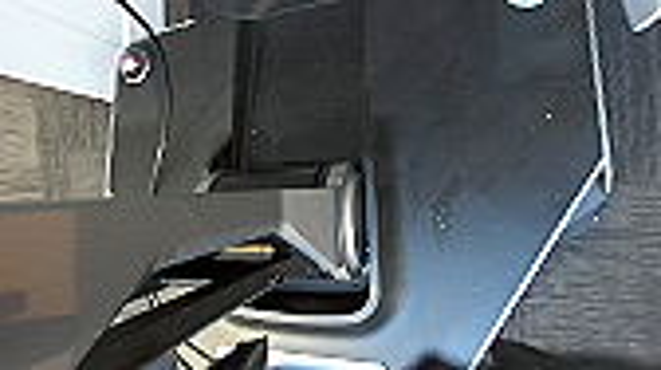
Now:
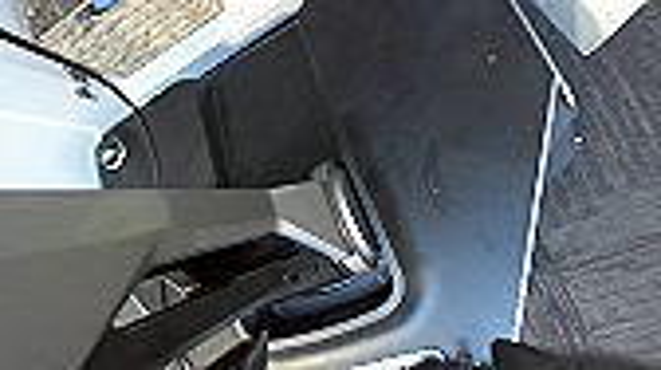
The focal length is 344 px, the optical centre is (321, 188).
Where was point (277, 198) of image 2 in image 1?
[288, 201]
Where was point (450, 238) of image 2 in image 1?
[437, 274]
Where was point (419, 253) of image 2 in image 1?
[402, 276]
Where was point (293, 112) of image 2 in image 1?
[328, 90]
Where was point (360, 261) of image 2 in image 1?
[345, 272]
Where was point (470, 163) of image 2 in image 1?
[484, 211]
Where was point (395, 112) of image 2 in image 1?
[431, 132]
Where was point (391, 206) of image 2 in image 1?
[393, 224]
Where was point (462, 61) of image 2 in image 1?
[517, 105]
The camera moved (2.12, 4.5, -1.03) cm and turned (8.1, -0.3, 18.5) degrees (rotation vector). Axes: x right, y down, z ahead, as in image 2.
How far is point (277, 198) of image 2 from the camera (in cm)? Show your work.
Match in image 1: (288, 201)
Lens distortion: small
Corrected for the turn = (288, 201) rotated by (-8.1, 0.3, -18.5) degrees = (303, 259)
Parallax in y = 259 - 198 = 61 px
Pixels from centre = 259 - 188 = 71 px
Depth = (focal length * move down - pixels from centre * move ahead) / parallax = (344 * 4.5 - 71 * (-1.03)) / 61 = (1548 - (-73.13)) / 61 = 1621.13 / 61 = 26.6 cm
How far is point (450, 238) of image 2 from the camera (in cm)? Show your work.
Match in image 1: (437, 274)
Lens distortion: small
Corrected for the turn = (437, 274) rotated by (-8.1, 0.3, -18.5) degrees = (474, 283)
Parallax in y = 283 - 238 = 45 px
Pixels from centre = 283 - 188 = 95 px
Depth = (focal length * move down - pixels from centre * move ahead) / parallax = (344 * 4.5 - 95 * (-1.03)) / 45 = (1548 - (-97.85)) / 45 = 1645.85 / 45 = 36.6 cm
